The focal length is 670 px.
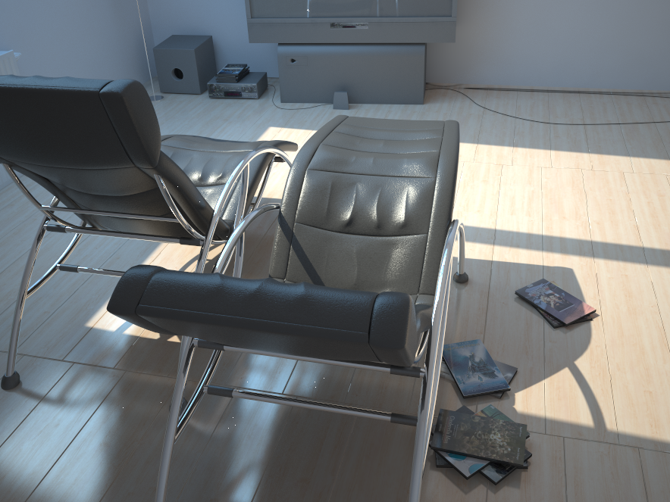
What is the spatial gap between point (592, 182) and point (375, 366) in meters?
2.72

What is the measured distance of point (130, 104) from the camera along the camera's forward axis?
209 centimetres

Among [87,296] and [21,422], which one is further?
[87,296]

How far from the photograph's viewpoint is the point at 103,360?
289 centimetres

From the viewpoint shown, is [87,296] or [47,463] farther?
[87,296]

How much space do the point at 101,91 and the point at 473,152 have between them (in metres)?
3.09

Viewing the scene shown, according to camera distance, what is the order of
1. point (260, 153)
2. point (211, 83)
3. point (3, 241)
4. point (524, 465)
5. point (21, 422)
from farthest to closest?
point (211, 83)
point (3, 241)
point (260, 153)
point (21, 422)
point (524, 465)

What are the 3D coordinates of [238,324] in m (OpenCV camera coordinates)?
(-0.22, 0.17, 1.56)

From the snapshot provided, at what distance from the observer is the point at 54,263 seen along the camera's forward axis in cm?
299

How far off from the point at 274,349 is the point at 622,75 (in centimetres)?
481

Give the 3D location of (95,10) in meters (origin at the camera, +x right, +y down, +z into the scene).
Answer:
(-1.95, -1.95, 5.44)

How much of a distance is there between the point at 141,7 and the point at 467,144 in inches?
132

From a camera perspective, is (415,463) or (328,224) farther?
(328,224)

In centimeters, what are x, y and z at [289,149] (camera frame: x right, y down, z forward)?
(-26, -57, 379)

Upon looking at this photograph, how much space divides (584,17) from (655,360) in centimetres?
354

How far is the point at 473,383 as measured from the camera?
263cm

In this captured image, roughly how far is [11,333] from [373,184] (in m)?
1.61

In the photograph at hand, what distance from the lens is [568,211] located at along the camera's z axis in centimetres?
386

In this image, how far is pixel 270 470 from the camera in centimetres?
234

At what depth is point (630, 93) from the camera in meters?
5.54

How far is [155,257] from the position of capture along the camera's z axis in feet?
11.9

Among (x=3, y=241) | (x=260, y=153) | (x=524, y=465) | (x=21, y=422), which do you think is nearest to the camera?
(x=524, y=465)

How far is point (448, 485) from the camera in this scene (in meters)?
2.25
